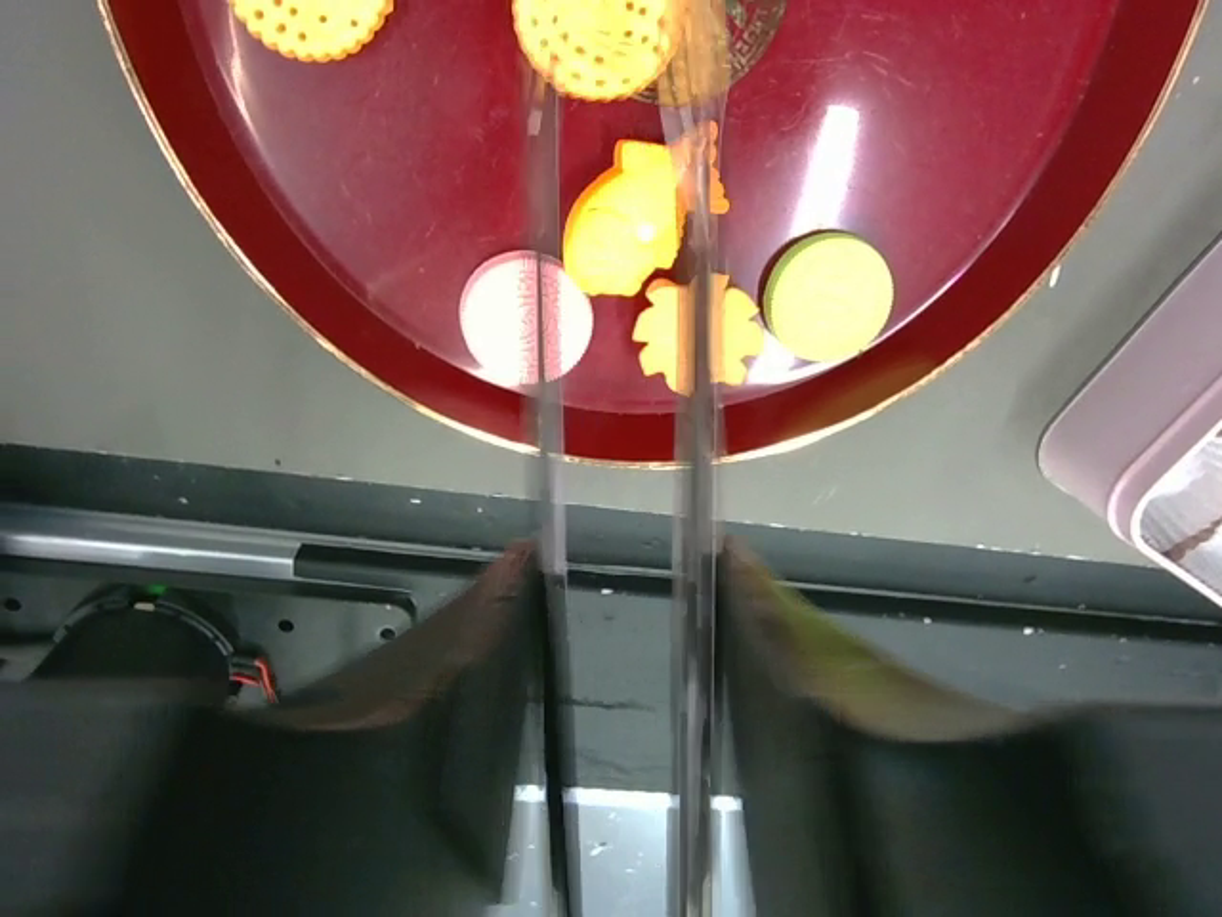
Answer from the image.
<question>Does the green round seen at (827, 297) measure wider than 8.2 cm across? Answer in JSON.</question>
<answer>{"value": false}</answer>
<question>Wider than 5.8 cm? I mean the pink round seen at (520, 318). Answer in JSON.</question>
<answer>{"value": false}</answer>
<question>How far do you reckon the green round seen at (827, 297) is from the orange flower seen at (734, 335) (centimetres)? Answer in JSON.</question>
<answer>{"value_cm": 3.5}</answer>
